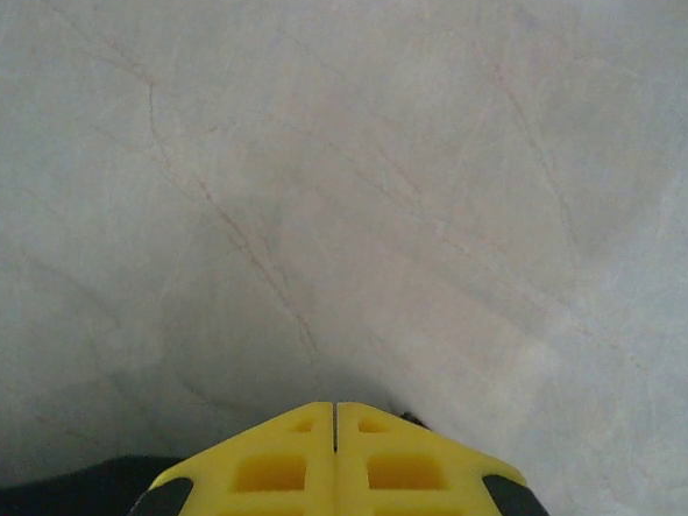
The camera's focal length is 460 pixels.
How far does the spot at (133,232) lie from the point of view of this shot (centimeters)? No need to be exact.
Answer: About 15 centimeters from the camera.
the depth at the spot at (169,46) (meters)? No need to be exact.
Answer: The depth is 0.14 meters.
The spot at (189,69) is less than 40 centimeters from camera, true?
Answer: Yep.
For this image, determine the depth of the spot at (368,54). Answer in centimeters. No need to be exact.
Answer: The camera is 16 centimeters from the spot at (368,54).
